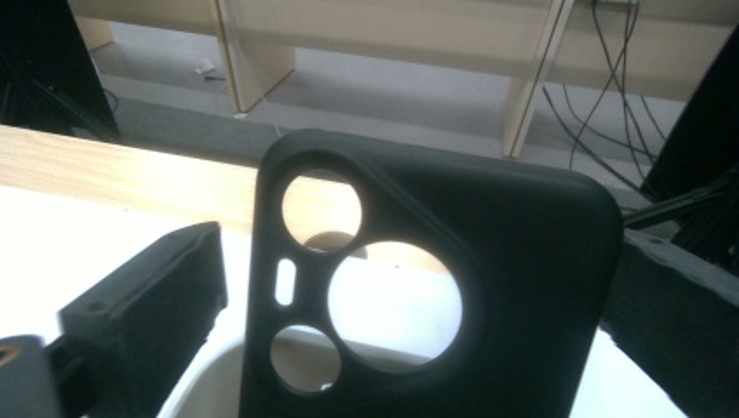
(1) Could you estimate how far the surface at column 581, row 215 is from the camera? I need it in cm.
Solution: 7.3 centimeters
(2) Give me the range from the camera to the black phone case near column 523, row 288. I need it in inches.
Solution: 3.1 inches
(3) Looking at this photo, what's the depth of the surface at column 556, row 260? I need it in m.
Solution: 0.077 meters
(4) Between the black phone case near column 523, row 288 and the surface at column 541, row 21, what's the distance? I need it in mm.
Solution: 1420 millimeters
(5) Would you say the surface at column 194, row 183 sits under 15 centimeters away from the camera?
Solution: No
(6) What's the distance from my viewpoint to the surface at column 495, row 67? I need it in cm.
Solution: 137.0 centimeters
